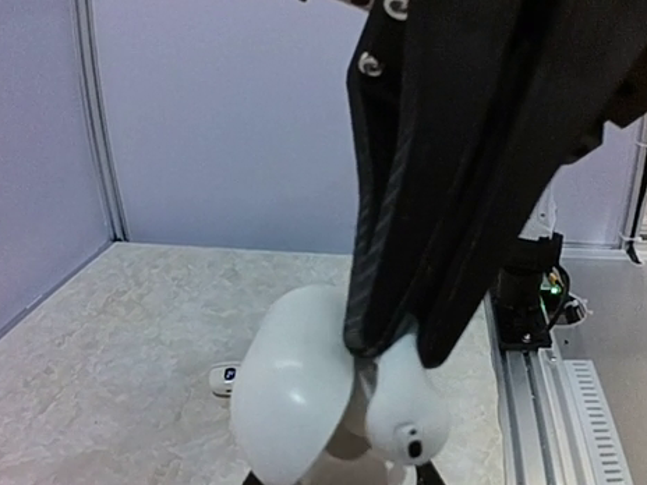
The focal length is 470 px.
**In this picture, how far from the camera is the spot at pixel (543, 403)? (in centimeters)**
Seen from the camera, the spot at pixel (543, 403) lies at a depth of 46.0 cm.

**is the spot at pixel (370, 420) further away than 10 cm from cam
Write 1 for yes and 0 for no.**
0

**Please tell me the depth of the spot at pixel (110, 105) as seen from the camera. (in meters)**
The spot at pixel (110, 105) is at a depth of 0.863 m.

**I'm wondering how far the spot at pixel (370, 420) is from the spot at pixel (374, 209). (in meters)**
Taking depth into account, the spot at pixel (374, 209) and the spot at pixel (370, 420) are 0.040 m apart.

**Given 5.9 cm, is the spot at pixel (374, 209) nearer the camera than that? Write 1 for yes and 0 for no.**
0

